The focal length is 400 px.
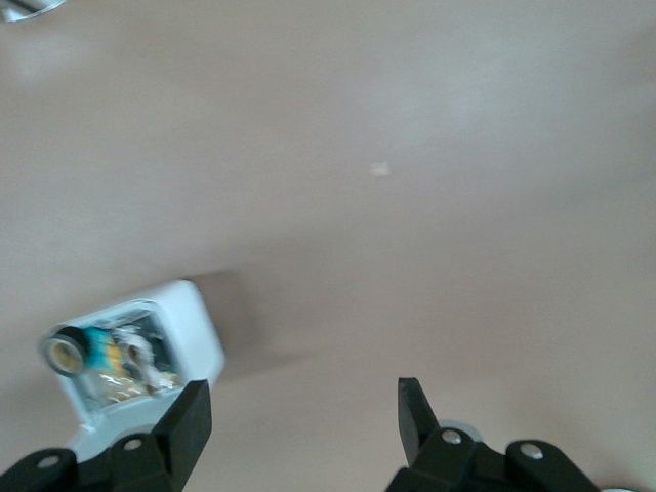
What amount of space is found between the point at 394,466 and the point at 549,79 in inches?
23.08

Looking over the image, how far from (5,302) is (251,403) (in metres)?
0.39

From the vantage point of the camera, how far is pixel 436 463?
0.10 meters

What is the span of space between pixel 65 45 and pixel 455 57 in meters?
0.50

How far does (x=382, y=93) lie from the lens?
0.50m

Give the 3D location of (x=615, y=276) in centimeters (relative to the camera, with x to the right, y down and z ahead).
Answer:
(38.8, 3.9, 53.5)

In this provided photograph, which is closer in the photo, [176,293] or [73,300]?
[176,293]

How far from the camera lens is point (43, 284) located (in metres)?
0.57

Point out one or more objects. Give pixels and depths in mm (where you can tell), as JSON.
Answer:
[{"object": "tape ring", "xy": [64, 354]}, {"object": "bin", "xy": [195, 328], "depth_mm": 508}]

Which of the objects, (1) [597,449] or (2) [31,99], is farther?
(1) [597,449]

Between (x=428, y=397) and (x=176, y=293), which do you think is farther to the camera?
(x=428, y=397)

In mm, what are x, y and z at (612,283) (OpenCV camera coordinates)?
(386, 49, 537)

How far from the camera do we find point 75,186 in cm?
53.9

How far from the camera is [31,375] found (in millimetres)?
600

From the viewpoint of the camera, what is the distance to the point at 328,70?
0.50m

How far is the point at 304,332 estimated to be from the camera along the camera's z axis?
0.57 metres

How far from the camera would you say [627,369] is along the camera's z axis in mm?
561

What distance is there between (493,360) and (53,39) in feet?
2.40
